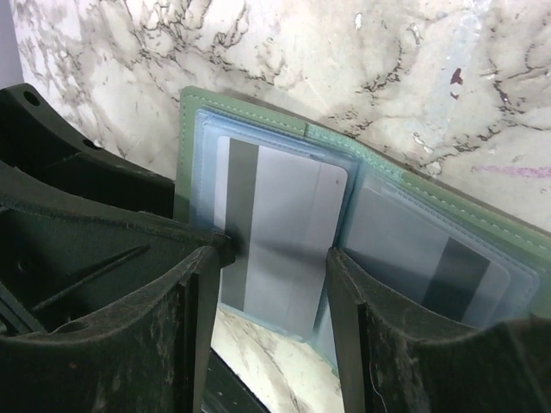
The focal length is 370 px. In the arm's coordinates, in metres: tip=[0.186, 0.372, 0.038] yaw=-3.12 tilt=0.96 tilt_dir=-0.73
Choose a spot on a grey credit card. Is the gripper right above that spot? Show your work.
Grey credit card: at (287, 216)
Going straight down, the gripper lands at: (289, 249)
Offset right in the image ~ 0.000 m
Offset up in the image ~ 0.015 m
Image right, in the arm's axes = (cos(yaw), sin(yaw)) = (cos(-3.12), sin(-3.12)) = (-1.000, -0.022)
Image up, in the arm's axes = (-sin(yaw), cos(yaw)) = (0.022, -1.000)
Move = offset right * image right + offset up * image up = 0.000 * (-1.000, -0.022) + 0.015 * (0.022, -1.000) = (0.000, -0.015) m
Goal = tip + move = (0.186, 0.372) + (0.000, -0.015) = (0.186, 0.357) m
Distance to move = sqrt(0.000**2 + (-0.015)**2) = 0.015 m
Lined up (within 0.02 m)? 0.015 < 0.02, so yes
